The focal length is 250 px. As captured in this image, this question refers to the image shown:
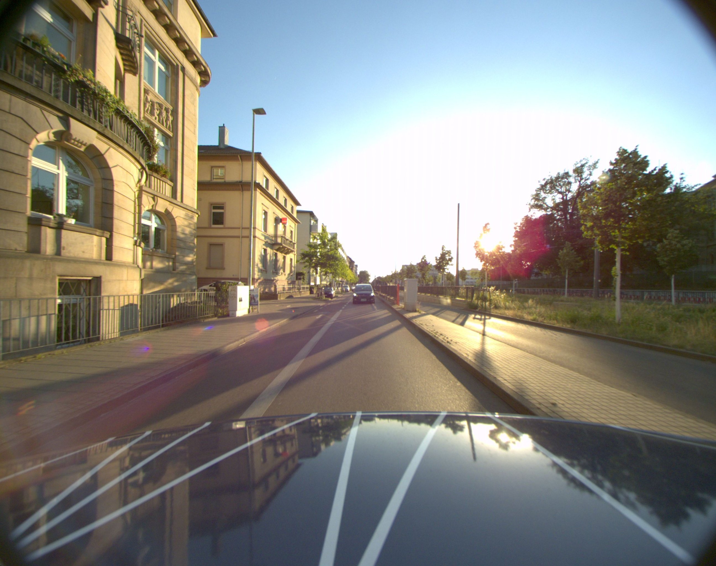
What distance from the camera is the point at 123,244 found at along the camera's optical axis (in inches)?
304

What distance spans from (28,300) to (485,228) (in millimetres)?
22196

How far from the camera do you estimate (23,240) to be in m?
5.38

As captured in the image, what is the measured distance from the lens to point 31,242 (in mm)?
5486

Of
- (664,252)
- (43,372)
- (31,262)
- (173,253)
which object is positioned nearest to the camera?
(43,372)

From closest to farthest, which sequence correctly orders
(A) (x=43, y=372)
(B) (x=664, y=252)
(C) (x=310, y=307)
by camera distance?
(A) (x=43, y=372) → (C) (x=310, y=307) → (B) (x=664, y=252)

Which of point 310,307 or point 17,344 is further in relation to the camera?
point 310,307

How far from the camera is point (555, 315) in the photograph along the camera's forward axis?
37.6 feet

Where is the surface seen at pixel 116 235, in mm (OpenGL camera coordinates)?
(-7127, 1476, -7372)

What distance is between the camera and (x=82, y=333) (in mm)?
6616

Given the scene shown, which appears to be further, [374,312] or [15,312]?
[374,312]

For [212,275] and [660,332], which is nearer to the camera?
[660,332]

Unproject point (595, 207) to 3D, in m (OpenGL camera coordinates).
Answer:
(8.79, 2.90, -9.34)

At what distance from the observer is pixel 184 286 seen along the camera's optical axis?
13237 millimetres

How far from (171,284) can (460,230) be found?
24.2 m

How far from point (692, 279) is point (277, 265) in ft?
159

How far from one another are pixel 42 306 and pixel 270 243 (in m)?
19.8

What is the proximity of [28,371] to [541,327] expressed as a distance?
1378 centimetres

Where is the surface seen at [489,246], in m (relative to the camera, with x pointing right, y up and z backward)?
(9.76, 2.92, -18.84)

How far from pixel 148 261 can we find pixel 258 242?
11439 mm

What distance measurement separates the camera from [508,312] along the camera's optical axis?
1415cm

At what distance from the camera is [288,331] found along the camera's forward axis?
9.14 m

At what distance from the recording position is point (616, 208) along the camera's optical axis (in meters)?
9.34
